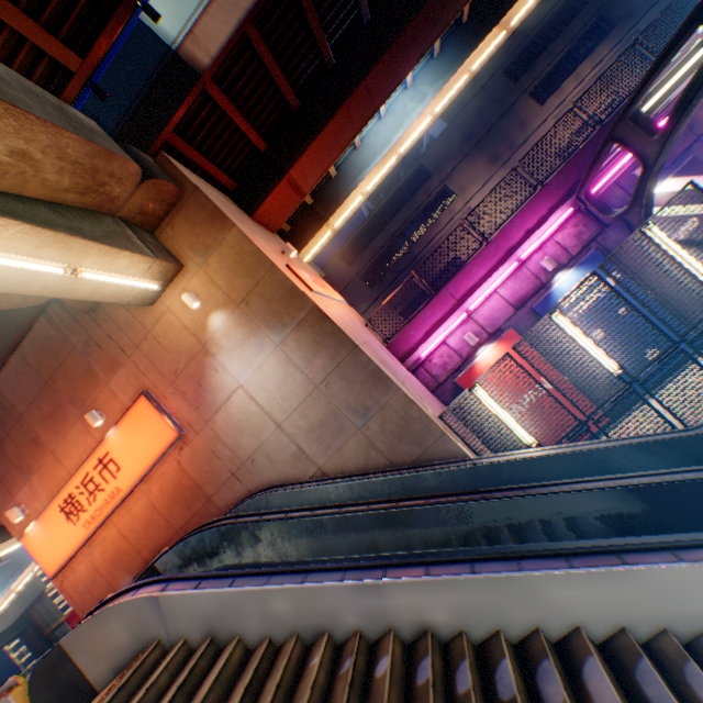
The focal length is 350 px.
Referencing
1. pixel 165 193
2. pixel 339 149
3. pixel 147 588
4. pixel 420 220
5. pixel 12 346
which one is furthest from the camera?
pixel 420 220

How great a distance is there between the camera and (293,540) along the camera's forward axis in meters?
6.75

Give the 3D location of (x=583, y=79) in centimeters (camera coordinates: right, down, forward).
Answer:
(1930, -2259, 2920)

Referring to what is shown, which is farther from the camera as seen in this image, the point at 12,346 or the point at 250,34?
the point at 12,346

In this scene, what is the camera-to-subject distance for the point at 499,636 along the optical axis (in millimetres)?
4082

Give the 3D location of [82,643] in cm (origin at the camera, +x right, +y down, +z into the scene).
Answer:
(-413, 449, 541)

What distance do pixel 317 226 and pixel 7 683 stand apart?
17455mm

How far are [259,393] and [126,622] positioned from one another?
202 inches

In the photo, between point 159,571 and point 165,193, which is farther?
point 165,193

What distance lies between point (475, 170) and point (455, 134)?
12.2 ft

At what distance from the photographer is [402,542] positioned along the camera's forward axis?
6344 millimetres

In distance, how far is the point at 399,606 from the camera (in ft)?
14.4

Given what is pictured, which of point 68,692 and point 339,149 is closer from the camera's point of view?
point 68,692

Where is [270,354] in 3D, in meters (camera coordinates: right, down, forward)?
(-2.12, 0.07, 9.25)

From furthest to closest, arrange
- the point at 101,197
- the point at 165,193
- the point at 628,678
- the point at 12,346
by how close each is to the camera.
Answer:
the point at 12,346, the point at 165,193, the point at 101,197, the point at 628,678

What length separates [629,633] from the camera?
12.6 feet

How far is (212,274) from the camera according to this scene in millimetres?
9438

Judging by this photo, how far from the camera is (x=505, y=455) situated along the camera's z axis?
8102 millimetres

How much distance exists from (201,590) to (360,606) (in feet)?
7.51

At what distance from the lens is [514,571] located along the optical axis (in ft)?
13.6

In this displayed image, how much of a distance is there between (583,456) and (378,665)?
19.4ft

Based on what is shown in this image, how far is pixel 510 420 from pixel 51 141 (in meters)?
10.5

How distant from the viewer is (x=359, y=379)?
29.0 feet
